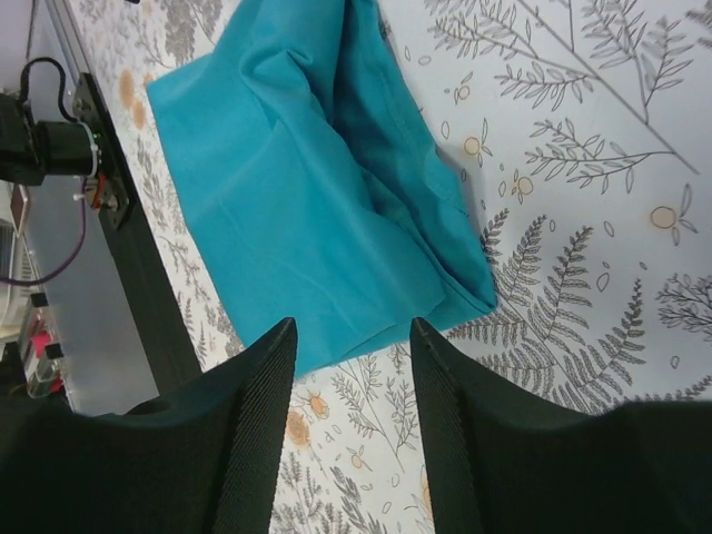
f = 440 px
**What's the depth to the spot at pixel 417,72 in metres? Answer in a sentence.**
The scene depth at the spot at pixel 417,72 is 0.230 m.

**hey which is further back, the spot at pixel 266,225 or the spot at pixel 646,152
Answer in a sentence.**
Depth comparison of the spot at pixel 266,225 and the spot at pixel 646,152: the farther is the spot at pixel 266,225.

**Distance of the spot at pixel 344,197 from camera < 0.1 m? Answer yes or no.**
no

**checking depth order, the spot at pixel 424,23 or the spot at pixel 354,504 nearer the camera? Answer in a sentence.**
The spot at pixel 424,23 and the spot at pixel 354,504 differ in depth, and the closer of them is the spot at pixel 424,23.

**What depth would a depth sensor at the camera report for the spot at pixel 395,471 in metres? Answer in a sentence.**
The camera is separated from the spot at pixel 395,471 by 0.279 m.

